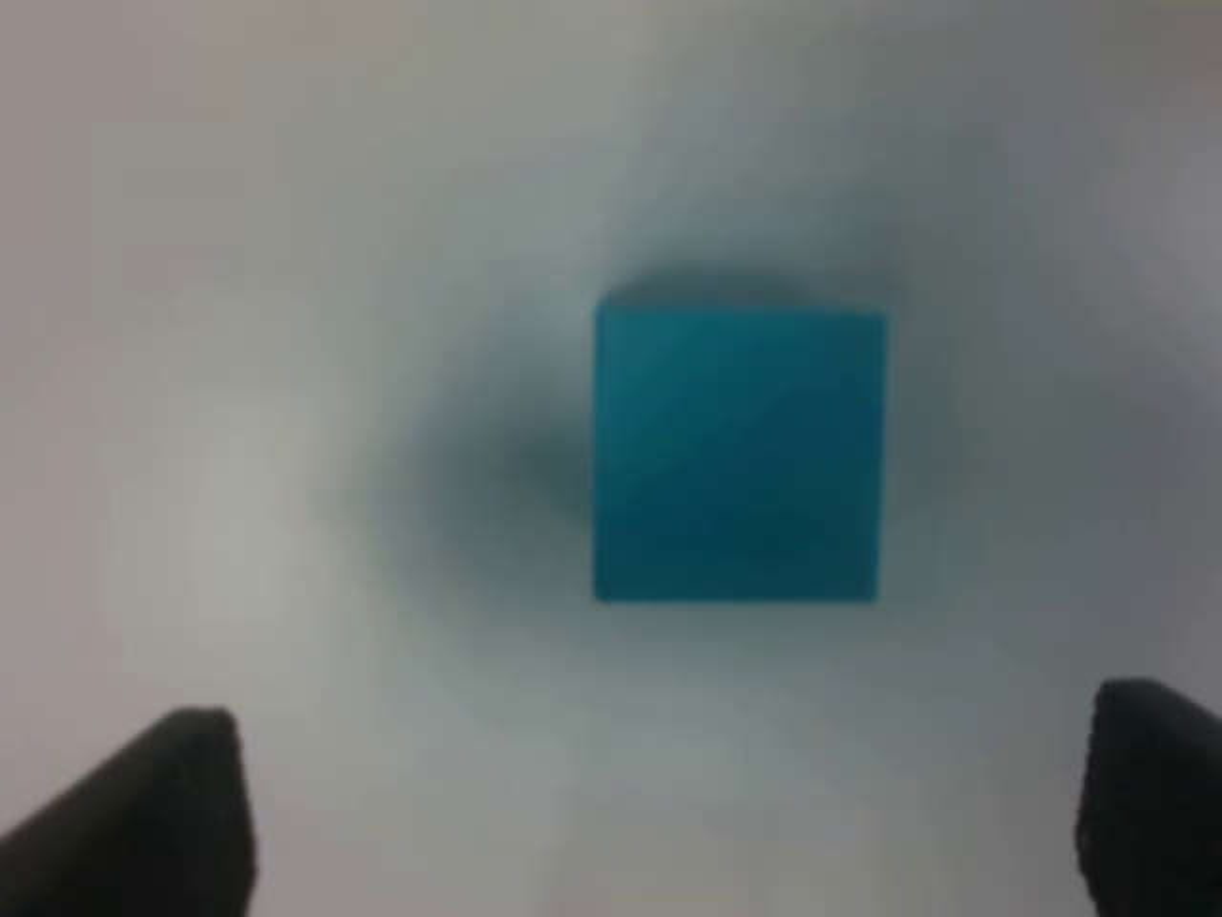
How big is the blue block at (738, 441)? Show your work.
Physical span ≈ 4.0 cm
Opposite edges: (736, 601), (741, 309)
Apparent span = √((741 - 736)² + (601 - 309)²) = 292 px
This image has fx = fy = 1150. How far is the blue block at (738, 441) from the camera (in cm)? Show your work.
Distance = focal length · physical span / apparent span = 1150 · 4.0 / 292 = 15.8 cm
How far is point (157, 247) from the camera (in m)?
0.192
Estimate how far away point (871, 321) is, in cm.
15.4
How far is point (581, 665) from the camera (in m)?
0.202
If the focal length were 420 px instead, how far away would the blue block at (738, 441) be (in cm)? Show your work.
Distance = focal length · physical span / apparent span = 420 · 4.0 / 292 = 5.8 cm
